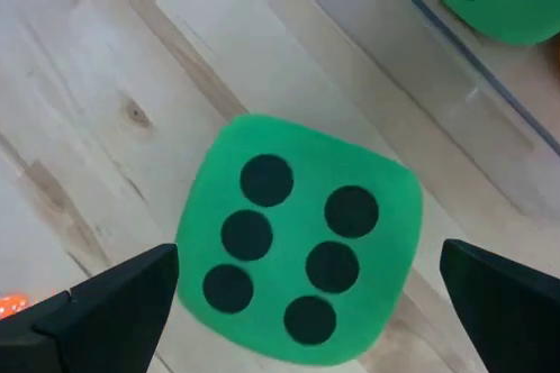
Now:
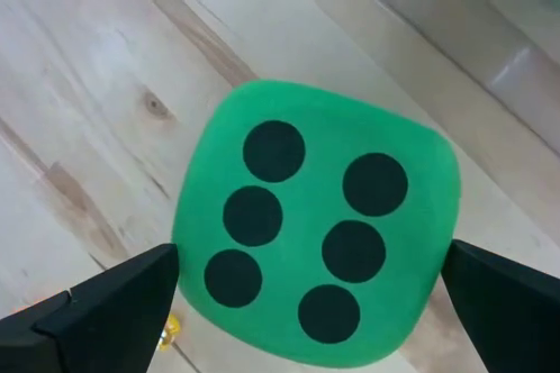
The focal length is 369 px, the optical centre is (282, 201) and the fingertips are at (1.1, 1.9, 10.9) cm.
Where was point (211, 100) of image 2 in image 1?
[190, 113]
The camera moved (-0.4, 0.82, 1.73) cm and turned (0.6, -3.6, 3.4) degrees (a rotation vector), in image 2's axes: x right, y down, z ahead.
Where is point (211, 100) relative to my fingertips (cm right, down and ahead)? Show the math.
Match in image 1: (190, 113)
Lens distortion: small
Corrected for the turn = (190, 113) rotated by (-0.6, 3.6, -3.4) degrees = (210, 123)
Disparity in y = 123 − 100 = 23 px
Pixels from centre = 123 − 201 = -78 px
Depth = (focal length × move down − pixels from centre × move ahead) / disparity = (369 × 0.82 − (-78) × 1.73) / 23 = (302.58 − (-134.94)) / 23 = 437.52 / 23 = 19.0 cm
Right of the camera = (x − centre x) × depth / focal length = (211 − 282) × 19.0 / 369 = -3.7 cm
Down from the camera = (y − centre y) × depth / focal length = (100 − 201) × 19.0 / 369 = -5.2 cm
Offset = (right, down, depth) − fingertips = (-3.7, -5.2, 19.0) − (1.1, 1.9, 10.9) = (-4.8, -7.1, 8.1) cm
Between the fingers? no
